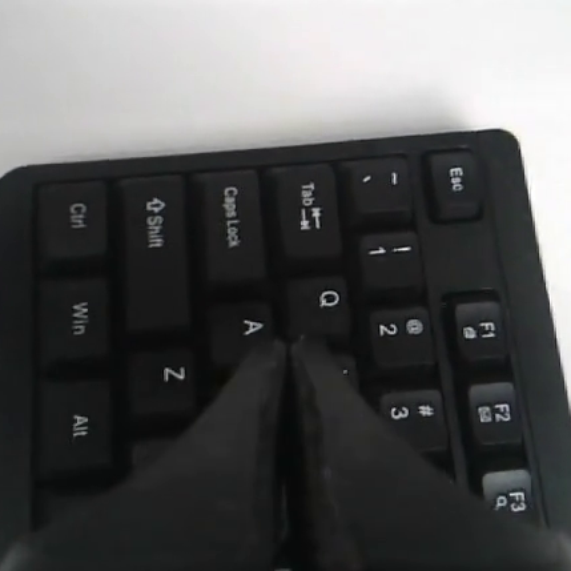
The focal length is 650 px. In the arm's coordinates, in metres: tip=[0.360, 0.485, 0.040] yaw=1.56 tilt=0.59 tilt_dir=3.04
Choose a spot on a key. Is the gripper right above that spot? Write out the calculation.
Key: at (153, 200)
Where the gripper would land: (269, 411)
Gap right in the picture ≈ -0.031 m
Gap up in the picture ≈ 0.051 m
Picture right, in the arm's axes = (cos(yaw), sin(yaw)) = (cos(1.56), sin(1.56)) = (0.011, 1.000)
Picture up, in the arm's axes = (-sin(yaw), cos(yaw)) = (-1.000, 0.011)
Move = gap right · picture right + gap up · picture up = -0.031 · (0.011, 1.000) + 0.051 · (-1.000, 0.011) = (-0.051, -0.030) m
New position = tip + move = (0.360, 0.485) + (-0.051, -0.030) = (0.309, 0.455) m
Distance to move = √((-0.051)² + (-0.030)²) = 0.059 m
Lined up (within 0.02 m)? 0.059 ≥ 0.02, so no
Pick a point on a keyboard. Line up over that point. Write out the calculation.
Keyboard: at (133, 276)
Where the gripper would land: (269, 411)
Gap right in the picture ≈ -0.034 m
Gap up in the picture ≈ 0.032 m
Picture right, in the arm's axes = (cos(yaw), sin(yaw)) = (cos(1.56), sin(1.56)) = (0.011, 1.000)
Picture up, in the arm's axes = (-sin(yaw), cos(yaw)) = (-1.000, 0.011)
Move = gap right · picture right + gap up · picture up = -0.034 · (0.011, 1.000) + 0.032 · (-1.000, 0.011) = (-0.032, -0.034) m
New position = tip + move = (0.360, 0.485) + (-0.032, -0.034) = (0.328, 0.451) m
Distance to move = √((-0.032)² + (-0.034)²) = 0.047 m
Already lined up (within 0.02 m)? 0.047 ≥ 0.02, so no
